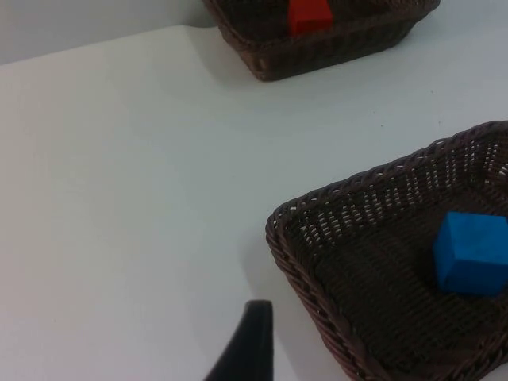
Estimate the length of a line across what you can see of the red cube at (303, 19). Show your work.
Real size: about 6.1 cm
Edges: (287, 19), (332, 19)
Size in the image = 332 - 287 = 45 px
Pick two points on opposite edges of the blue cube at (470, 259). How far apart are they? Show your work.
Real size: about 6.9 cm
Edges: (470, 213), (470, 293)
Size in the image = 293 - 213 = 80 px
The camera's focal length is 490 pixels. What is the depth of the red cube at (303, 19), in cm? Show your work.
Depth = focal length * real size / size in the image = 490 * 6.1 / 45 = 66.4 cm
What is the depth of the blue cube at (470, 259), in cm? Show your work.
Depth = focal length * real size / size in the image = 490 * 6.9 / 80 = 42.3 cm
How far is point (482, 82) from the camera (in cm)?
64.1
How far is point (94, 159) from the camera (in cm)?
56.4
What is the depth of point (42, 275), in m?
0.47
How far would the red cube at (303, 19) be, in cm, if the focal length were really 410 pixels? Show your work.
Depth = focal length * real size / size in the image = 410 * 6.1 / 45 = 55.6 cm
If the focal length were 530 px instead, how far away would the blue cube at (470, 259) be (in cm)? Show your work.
Depth = focal length * real size / size in the image = 530 * 6.9 / 80 = 45.7 cm
